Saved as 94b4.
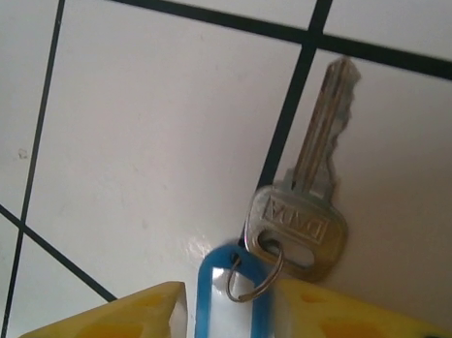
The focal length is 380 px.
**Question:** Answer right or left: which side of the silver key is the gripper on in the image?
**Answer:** Left

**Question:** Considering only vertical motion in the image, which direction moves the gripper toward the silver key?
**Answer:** Up

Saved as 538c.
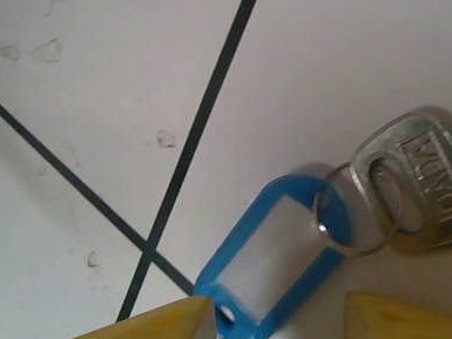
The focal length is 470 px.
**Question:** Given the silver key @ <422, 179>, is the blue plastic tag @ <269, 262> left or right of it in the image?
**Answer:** Left

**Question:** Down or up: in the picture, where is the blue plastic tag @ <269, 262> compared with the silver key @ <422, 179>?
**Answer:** Down

